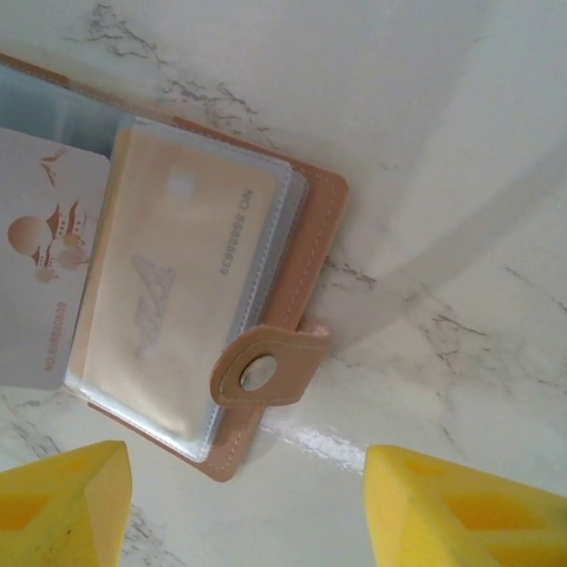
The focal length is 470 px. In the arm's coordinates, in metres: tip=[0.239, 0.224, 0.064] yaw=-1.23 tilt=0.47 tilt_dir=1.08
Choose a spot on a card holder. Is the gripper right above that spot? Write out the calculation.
Card holder: at (269, 354)
Going straight down, the gripper lands at: (294, 403)
Gap right in the image ≈ -0.002 m
Gap up in the image ≈ 0.018 m
Image right, in the arm's axes = (cos(yaw), sin(yaw)) = (cos(-1.23), sin(-1.23)) = (0.334, -0.942)
Image up, in the arm's axes = (-sin(yaw), cos(yaw)) = (0.942, 0.334)
Move = gap right · image right + gap up · image up = -0.002 · (0.334, -0.942) + 0.018 · (0.942, 0.334) = (0.016, 0.008) m
Target = tip + move = (0.239, 0.224) + (0.016, 0.008) = (0.255, 0.232) m
Length of the move = √(0.016² + 0.008²) = 0.018 m
Lined up (within 0.02 m)? 0.018 < 0.02, so yes
